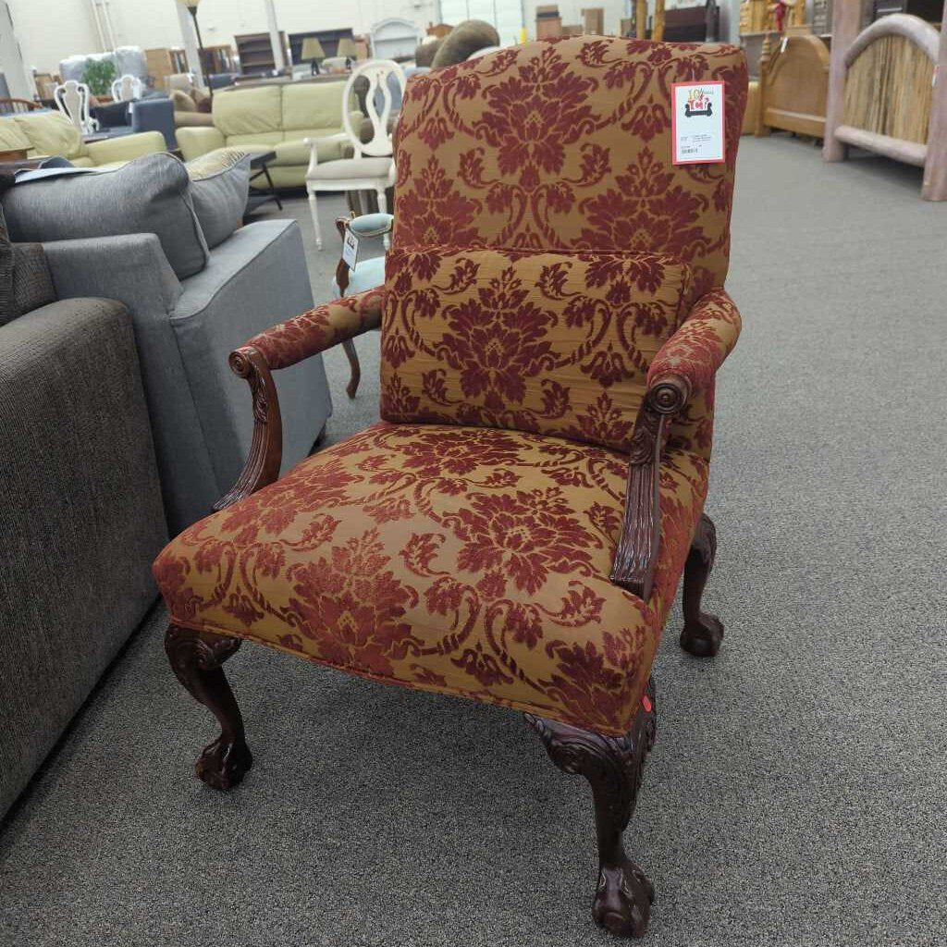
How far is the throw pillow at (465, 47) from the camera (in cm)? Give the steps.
Edges: (431, 65), (499, 35)
Physical size ≈ 39.4 cm
Apparent size = sqrt((499 - 431)^2 + (65 - 35)^2) = 74 px
Focal length ≈ 820 px
Distance from the camera = focal length * physical size / apparent size = 820 * 39.4 / 74 = 436.6 cm
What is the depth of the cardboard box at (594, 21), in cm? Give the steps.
Edges: (593, 7), (593, 35)
Physical size ≈ 33.5 cm
Apparent size = 35 - 7 = 28 px
Distance from the camera = focal length * physical size / apparent size = 820 * 33.5 / 28 = 981.1 cm
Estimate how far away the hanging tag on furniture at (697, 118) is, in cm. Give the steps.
Edges: (697, 83), (698, 164)
Physical size ≈ 11.5 cm
Apparent size = sqrt((698 - 697)^2 + (164 - 83)^2) = 81 px
Distance from the camera = focal length * physical size / apparent size = 820 * 11.5 / 81 = 116.4 cm
